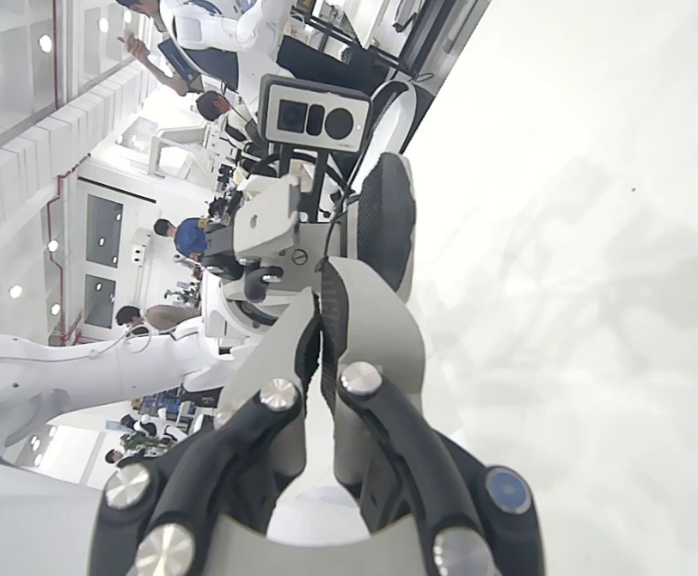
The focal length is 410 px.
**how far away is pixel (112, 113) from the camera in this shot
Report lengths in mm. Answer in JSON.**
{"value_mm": 4604}

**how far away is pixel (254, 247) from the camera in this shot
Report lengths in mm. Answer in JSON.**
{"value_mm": 146}

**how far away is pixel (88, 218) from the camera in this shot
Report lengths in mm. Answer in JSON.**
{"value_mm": 4817}

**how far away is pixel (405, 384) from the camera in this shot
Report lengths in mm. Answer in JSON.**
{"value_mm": 93}

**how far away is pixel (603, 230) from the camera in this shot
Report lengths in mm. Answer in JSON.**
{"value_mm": 254}

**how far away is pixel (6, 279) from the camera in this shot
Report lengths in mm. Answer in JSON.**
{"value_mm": 3892}

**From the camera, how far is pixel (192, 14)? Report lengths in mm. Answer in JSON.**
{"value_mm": 1195}

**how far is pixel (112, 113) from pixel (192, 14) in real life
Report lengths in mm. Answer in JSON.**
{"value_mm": 4345}

